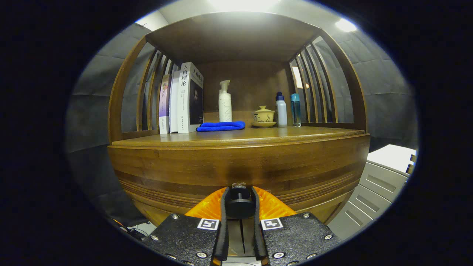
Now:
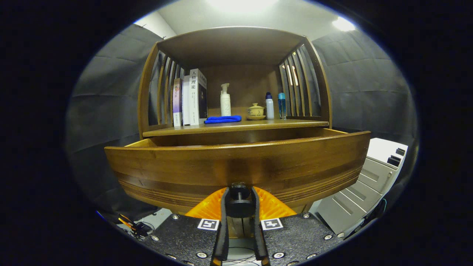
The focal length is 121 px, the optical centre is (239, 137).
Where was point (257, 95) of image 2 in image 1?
[263, 97]
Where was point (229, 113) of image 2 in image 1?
[229, 119]
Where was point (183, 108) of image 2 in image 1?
[171, 110]
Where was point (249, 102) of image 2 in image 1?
[256, 105]
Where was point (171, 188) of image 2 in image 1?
moved
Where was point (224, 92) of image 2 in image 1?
[223, 91]
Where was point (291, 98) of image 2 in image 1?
[306, 100]
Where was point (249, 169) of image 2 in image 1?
moved
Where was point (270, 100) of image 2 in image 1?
[282, 102]
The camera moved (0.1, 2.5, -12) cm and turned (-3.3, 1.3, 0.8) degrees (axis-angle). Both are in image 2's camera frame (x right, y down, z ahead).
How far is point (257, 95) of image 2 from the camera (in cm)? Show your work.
Match in image 1: (263, 97)
Lens distortion: too large to triangulate
Estimated depth ≈ 59.4 cm
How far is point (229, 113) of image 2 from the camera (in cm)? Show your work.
Match in image 1: (229, 119)
Lens distortion: small
Without the rotation = (229, 119) rotated by (3.3, -1.3, -0.8) degrees = (226, 112)
Parallax in x = 226 - 229 = -3 px, too small to triangulate
Estimated depth ≈ 51.1 cm
